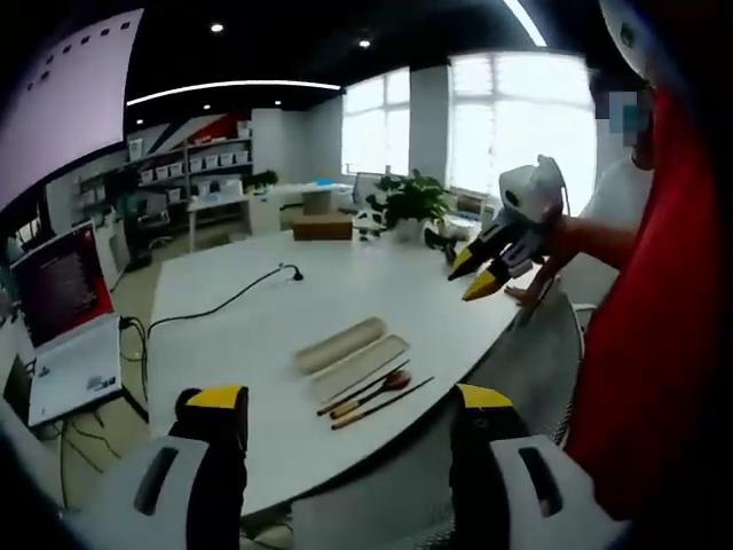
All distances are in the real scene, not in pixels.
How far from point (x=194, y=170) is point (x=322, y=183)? 3.152 meters.
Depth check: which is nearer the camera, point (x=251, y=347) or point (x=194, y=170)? Point (x=251, y=347).
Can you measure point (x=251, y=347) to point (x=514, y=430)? 0.557 meters.
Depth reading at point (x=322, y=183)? 3.789 meters.
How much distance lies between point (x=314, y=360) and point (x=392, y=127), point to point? 3.891 meters.
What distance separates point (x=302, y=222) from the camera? 1.157 meters.
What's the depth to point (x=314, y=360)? 0.481 meters.
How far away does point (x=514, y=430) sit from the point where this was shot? 0.062 meters.
